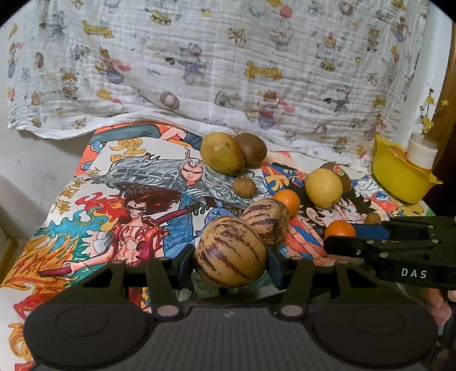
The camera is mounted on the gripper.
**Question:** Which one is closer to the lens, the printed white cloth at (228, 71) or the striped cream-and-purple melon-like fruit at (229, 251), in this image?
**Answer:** the striped cream-and-purple melon-like fruit

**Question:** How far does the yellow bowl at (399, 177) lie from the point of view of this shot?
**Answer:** approx. 36.8 cm

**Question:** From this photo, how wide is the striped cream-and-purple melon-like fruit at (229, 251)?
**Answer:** approx. 4.6 cm

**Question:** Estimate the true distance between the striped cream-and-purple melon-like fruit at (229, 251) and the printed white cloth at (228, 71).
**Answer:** approx. 31.5 cm

